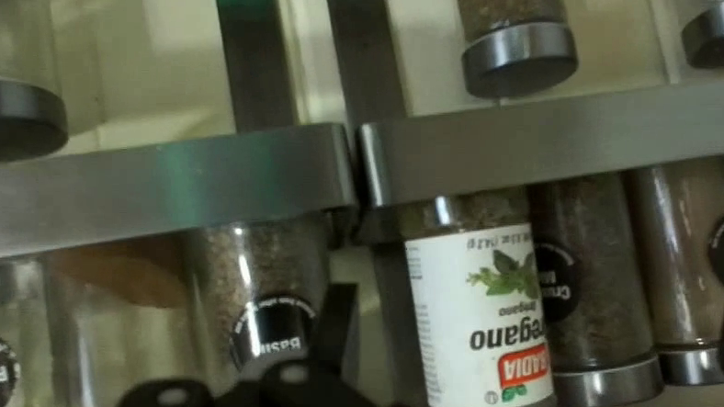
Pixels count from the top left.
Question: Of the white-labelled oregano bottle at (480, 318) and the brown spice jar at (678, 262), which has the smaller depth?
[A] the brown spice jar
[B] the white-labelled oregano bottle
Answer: B

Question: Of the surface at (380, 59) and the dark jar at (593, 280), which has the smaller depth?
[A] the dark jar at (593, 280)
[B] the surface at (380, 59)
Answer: A

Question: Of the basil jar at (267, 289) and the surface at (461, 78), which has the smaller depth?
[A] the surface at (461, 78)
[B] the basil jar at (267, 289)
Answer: B

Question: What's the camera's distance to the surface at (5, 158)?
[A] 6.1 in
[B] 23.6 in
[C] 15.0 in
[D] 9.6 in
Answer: D

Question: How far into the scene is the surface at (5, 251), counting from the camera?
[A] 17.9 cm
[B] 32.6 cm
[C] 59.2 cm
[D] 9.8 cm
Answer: A

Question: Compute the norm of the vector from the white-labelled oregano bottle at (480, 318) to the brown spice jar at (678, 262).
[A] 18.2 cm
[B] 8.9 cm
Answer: B

